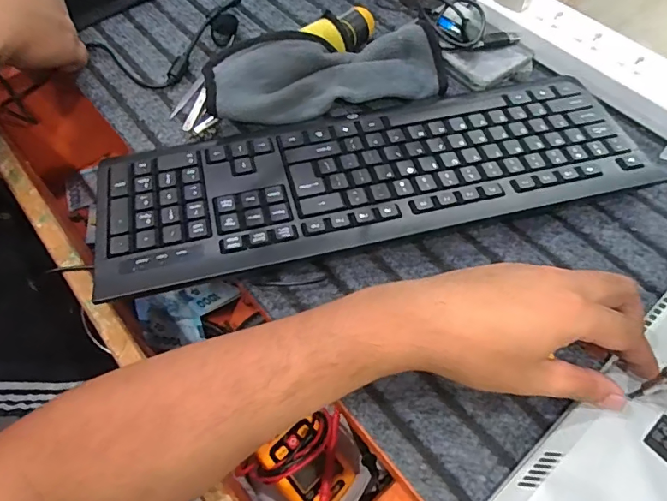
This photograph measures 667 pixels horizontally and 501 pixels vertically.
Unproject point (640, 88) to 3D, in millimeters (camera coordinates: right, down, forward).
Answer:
(278, -147, 437)

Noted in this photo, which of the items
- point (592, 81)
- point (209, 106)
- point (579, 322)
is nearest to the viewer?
point (579, 322)

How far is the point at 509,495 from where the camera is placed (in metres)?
0.277

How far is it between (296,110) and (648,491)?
1.217 ft

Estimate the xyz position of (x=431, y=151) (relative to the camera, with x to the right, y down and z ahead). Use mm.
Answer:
(82, -83, 399)

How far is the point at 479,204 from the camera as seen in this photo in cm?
37.2

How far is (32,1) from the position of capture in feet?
1.202

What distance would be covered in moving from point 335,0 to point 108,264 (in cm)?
39.7

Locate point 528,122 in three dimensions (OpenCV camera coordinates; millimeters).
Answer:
(170, -112, 419)

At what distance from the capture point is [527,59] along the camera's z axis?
47.2 cm

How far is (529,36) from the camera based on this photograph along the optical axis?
0.478 metres

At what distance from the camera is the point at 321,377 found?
255mm

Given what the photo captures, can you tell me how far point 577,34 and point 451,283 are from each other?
34.1 cm

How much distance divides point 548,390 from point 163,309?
36.7 centimetres

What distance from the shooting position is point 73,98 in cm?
58.0

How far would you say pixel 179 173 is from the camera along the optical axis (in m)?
0.383

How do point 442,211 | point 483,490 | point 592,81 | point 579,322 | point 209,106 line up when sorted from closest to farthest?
point 579,322 < point 483,490 < point 442,211 < point 209,106 < point 592,81

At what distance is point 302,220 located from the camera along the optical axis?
1.176 feet

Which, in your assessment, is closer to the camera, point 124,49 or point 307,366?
point 307,366

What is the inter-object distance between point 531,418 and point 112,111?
0.437 meters

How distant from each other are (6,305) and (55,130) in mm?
222

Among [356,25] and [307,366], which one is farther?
[356,25]

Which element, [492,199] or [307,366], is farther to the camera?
[492,199]
